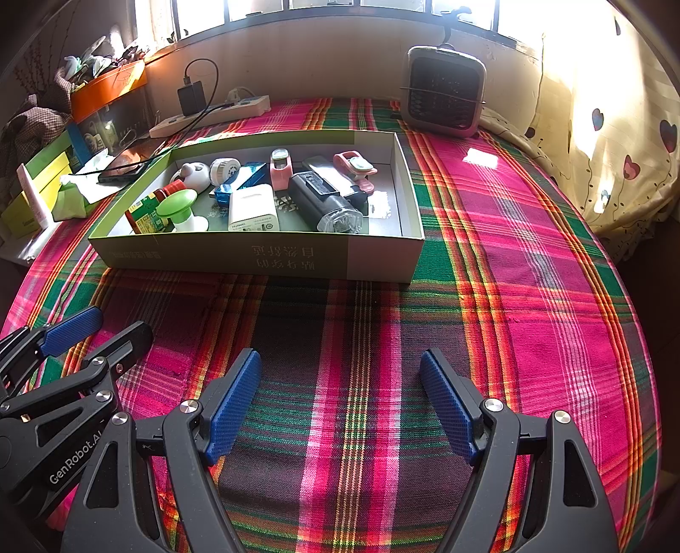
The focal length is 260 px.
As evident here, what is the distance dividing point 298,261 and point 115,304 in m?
0.14

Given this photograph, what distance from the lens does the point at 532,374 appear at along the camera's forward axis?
0.360 ft

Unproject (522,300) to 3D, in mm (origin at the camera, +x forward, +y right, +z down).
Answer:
(140, 120, 10)

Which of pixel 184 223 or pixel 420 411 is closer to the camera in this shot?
pixel 420 411

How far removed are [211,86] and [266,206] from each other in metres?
0.53

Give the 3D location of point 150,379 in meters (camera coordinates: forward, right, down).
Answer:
(0.111, -0.104, 0.052)

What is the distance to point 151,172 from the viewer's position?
19.7 cm

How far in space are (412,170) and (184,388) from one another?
0.844 feet

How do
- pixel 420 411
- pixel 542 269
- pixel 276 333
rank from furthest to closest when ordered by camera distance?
pixel 542 269 > pixel 276 333 > pixel 420 411

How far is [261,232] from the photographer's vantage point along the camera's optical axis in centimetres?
12.3

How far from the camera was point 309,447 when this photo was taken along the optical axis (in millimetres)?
97

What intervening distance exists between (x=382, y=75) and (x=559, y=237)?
1.457 feet

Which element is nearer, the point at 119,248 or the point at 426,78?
the point at 119,248

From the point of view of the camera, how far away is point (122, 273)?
0.16 metres

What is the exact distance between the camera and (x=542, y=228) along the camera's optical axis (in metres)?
0.19

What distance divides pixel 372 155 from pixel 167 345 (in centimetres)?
22.9

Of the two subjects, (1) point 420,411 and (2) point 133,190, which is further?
(2) point 133,190

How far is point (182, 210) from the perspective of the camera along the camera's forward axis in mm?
149

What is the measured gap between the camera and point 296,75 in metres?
0.41

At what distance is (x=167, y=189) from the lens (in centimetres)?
17.0

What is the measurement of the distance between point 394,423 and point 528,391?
0.08 meters

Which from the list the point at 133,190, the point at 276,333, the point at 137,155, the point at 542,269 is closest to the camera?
the point at 276,333

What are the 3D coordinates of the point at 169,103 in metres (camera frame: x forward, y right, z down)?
(0.439, -0.429, -0.464)
